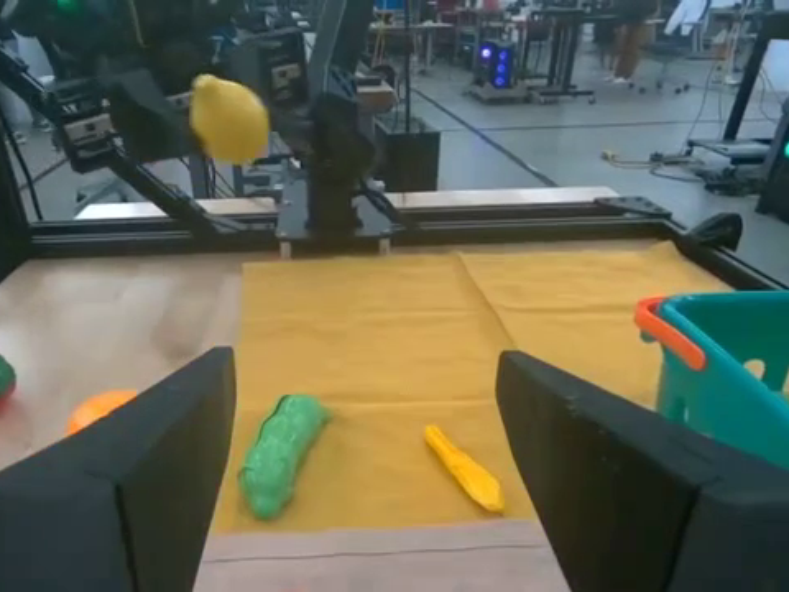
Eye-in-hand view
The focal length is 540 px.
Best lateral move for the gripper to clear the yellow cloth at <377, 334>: left.
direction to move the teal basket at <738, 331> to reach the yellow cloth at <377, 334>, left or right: left
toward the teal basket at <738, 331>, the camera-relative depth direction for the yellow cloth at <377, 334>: closer
